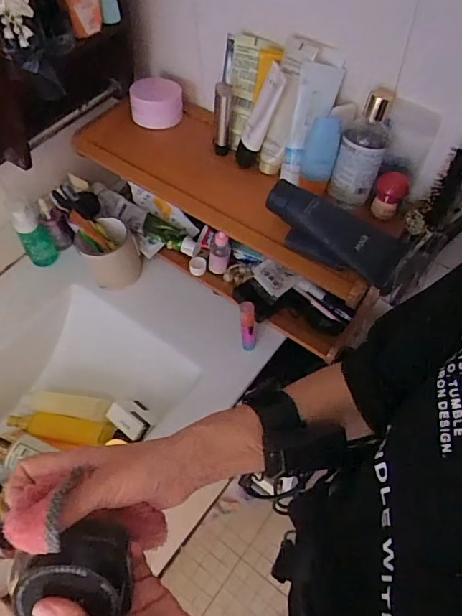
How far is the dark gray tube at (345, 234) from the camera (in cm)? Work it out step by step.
Opposite edges: (268, 196), (396, 266)
True size: about 17.7 cm
Size in the image = sqrt((396 - 268)^2 + (266 - 196)^2) = 146 px
Focal length: about 470 px
Distance = focal length * true size / size in the image = 470 * 17.7 / 146 = 57.0 cm
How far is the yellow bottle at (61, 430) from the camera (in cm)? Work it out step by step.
Opposite edges: (7, 421), (112, 437)
True size: about 17.1 cm
Size in the image = sqrt((112 - 7)^2 + (437 - 421)^2) = 106 px
Distance = focal length * true size / size in the image = 470 * 17.1 / 106 = 75.8 cm
